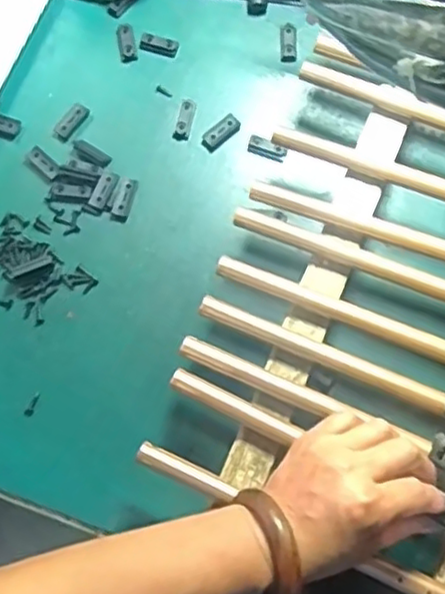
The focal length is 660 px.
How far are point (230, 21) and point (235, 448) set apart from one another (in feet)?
1.285

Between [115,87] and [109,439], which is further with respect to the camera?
[115,87]

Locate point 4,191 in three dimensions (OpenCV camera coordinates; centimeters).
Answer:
(-20.0, -9.7, 60.8)

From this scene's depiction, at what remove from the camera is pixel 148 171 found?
1.963 ft

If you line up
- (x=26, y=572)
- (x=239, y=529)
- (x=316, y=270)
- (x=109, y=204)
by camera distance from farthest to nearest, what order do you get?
(x=109, y=204) → (x=316, y=270) → (x=239, y=529) → (x=26, y=572)

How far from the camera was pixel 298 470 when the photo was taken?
1.450 feet

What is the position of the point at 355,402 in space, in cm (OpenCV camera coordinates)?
(10.9, 8.5, 54.8)

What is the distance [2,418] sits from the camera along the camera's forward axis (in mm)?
571

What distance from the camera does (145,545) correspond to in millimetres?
411

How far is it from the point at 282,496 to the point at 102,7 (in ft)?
1.559

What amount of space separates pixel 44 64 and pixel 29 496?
39.3cm

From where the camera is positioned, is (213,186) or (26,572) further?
(213,186)

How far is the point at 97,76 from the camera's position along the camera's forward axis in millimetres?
621

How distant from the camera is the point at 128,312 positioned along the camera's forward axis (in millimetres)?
579

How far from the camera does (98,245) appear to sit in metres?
0.590

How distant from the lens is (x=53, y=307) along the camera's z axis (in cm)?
58.3

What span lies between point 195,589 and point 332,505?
0.094 meters

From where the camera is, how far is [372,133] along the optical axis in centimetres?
54.2

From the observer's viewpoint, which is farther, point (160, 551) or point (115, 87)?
point (115, 87)

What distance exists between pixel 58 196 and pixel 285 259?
212 mm

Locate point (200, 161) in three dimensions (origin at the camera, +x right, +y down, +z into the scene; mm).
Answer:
(-20, -123, 596)

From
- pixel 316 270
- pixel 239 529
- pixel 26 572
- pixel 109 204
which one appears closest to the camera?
pixel 26 572

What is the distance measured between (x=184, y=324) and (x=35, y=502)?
187 millimetres
